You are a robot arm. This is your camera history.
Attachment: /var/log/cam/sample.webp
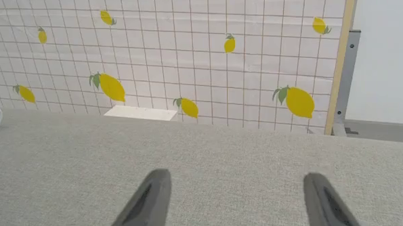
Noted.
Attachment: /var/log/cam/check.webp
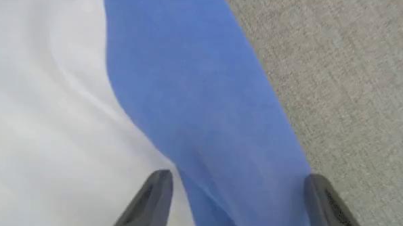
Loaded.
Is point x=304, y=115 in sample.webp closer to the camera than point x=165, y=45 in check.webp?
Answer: Nope.
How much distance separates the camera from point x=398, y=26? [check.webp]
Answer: 12.8cm.
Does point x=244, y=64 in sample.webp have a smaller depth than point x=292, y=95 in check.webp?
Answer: Nope.
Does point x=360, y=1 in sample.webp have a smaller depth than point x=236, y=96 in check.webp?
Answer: Nope.
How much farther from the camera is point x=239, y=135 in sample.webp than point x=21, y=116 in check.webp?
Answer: 33.1cm.
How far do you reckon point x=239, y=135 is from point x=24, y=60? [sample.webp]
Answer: 93.7cm.
